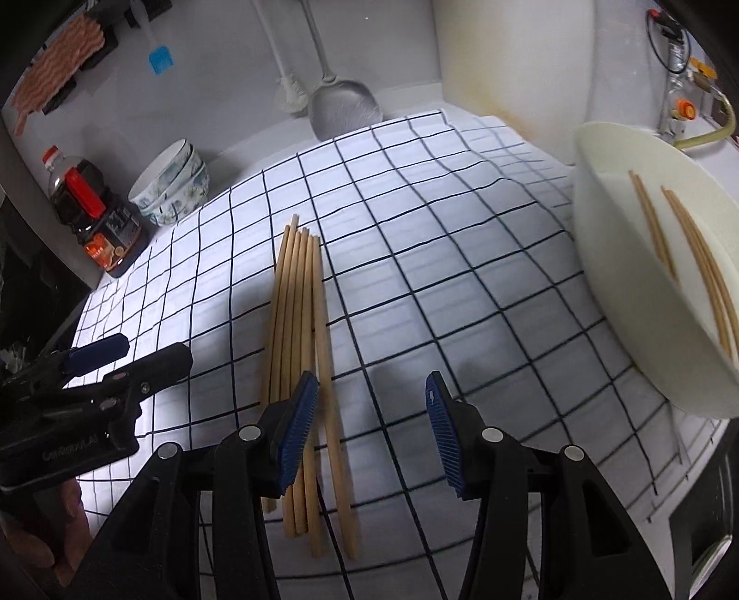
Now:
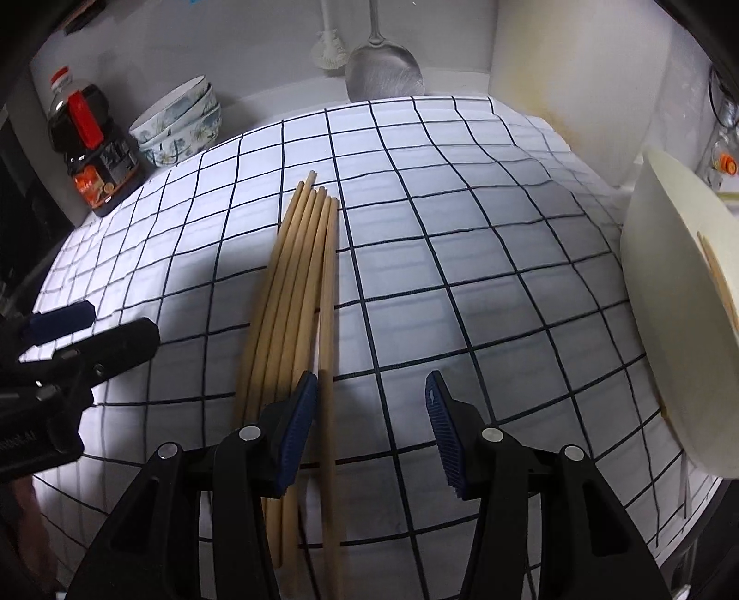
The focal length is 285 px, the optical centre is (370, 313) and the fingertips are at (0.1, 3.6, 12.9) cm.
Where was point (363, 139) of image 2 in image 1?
[333, 176]
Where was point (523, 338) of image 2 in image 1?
[482, 322]
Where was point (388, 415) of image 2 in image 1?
[375, 399]
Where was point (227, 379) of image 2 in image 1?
[252, 393]
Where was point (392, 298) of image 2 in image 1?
[369, 310]
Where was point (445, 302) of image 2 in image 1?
[411, 305]
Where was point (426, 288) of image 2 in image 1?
[395, 297]
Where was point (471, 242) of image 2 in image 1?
[431, 251]
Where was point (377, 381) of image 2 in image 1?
[364, 375]
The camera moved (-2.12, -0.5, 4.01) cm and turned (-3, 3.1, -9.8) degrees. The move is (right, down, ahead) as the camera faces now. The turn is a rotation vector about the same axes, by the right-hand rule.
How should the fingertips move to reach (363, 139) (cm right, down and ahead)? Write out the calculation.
Match in image 1: (333, 176)
Lens distortion: large, but it mostly cancels out here
With the camera's turn undone = (333, 176) rotated by (3, -3.1, 9.8) degrees = (342, 150)
Parallax in x = 342 - 363 = -21 px
Pixels from centre = 342 - 370 = -28 px
Depth = (focal length · move right - pixels from centre · move ahead) / parallax = (285 · (-2.12) - (-28) · 4.01) / (-21) = (-604.2 - (-112.28)) / (-21) = -491.92 / (-21) = 23.4 cm
Right of the camera ≈ -0.7 cm
Down from the camera ≈ -16.6 cm
From the fingertips = (right, down, depth) - fingertips = (-0.7, -16.6, 23.4) - (0.1, 3.6, 12.9) = (-0.8, -20.2, 10.5) cm
Between the fingers? no
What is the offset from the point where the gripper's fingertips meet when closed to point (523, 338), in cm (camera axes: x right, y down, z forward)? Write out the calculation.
Match in image 1: (482, 322)
Lens distortion: too large to triangulate
Estimated depth ≈ 13.3 cm
Right of the camera ≈ 8.0 cm
Down from the camera ≈ 1.3 cm
From the fingertips = (right, down, depth) - fingertips = (8.0, 1.3, 13.3) - (0.1, 3.6, 12.9) = (7.9, -2.3, 0.4) cm
Between the fingers? no
